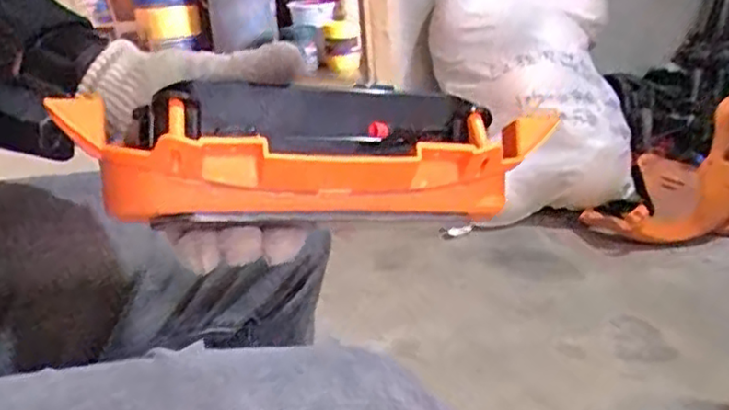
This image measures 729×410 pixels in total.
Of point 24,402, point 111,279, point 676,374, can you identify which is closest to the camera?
point 24,402

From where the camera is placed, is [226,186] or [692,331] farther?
[692,331]

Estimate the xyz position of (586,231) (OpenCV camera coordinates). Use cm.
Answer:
(54.6, 6.4, 168.3)

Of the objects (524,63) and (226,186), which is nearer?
(226,186)

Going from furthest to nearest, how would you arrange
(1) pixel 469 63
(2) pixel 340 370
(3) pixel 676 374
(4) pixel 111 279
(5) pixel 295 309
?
(1) pixel 469 63 > (3) pixel 676 374 > (5) pixel 295 309 > (4) pixel 111 279 > (2) pixel 340 370

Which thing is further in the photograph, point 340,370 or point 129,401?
point 340,370

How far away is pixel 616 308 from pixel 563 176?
1.152ft

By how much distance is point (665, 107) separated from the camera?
1.77 m

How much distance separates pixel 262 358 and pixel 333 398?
0.141 feet

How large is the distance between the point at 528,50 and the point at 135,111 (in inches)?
69.35

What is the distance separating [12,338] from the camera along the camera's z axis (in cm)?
45.9

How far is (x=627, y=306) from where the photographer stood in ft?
3.89

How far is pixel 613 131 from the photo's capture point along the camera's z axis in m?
1.89

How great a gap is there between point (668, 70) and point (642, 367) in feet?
3.52

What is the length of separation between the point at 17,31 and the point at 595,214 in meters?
1.46

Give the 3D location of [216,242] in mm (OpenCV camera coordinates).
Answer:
(-76, 19, 355)

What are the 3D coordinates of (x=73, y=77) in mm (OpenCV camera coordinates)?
(-169, -74, 398)

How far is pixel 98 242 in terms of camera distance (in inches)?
19.50

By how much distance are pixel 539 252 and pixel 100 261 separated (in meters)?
1.19

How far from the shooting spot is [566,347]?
3.901ft

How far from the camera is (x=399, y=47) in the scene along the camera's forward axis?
7.517 ft

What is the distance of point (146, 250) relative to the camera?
0.50 meters

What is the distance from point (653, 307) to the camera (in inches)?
44.54
